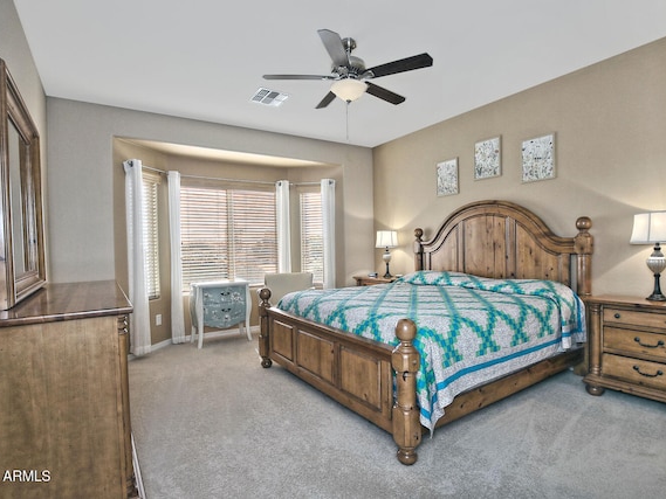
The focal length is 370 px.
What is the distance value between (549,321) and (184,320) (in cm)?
436

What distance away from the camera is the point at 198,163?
17.2 feet

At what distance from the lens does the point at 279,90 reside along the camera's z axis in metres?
3.65

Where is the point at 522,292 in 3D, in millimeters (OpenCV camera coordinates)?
(1725, 395, 3329)

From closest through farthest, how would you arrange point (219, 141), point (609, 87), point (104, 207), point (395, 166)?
point (609, 87), point (104, 207), point (219, 141), point (395, 166)

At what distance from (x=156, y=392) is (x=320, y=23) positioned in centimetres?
326

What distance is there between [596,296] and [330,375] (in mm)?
2469

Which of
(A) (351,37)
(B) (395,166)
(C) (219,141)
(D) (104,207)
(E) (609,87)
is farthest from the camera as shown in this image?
(B) (395,166)

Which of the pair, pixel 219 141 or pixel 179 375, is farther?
pixel 219 141

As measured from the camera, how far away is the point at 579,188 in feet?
11.4

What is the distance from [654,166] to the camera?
3.00 metres

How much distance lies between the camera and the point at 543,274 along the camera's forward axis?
3.65 m

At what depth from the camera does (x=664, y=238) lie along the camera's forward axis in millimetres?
2679

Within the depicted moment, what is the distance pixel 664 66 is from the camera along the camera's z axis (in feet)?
9.57

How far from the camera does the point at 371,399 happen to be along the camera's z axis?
2415 millimetres

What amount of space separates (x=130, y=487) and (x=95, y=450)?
263 millimetres

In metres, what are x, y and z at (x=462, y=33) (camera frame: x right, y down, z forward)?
(0.96, -1.59, 2.70)

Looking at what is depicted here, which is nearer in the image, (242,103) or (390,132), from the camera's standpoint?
(242,103)

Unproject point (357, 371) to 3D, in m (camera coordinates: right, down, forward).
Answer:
(0.17, 0.84, 2.54)

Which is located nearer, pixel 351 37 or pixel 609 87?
pixel 351 37

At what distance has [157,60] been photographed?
304cm

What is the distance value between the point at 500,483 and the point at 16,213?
9.73 feet

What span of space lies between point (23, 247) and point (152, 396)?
5.36 ft
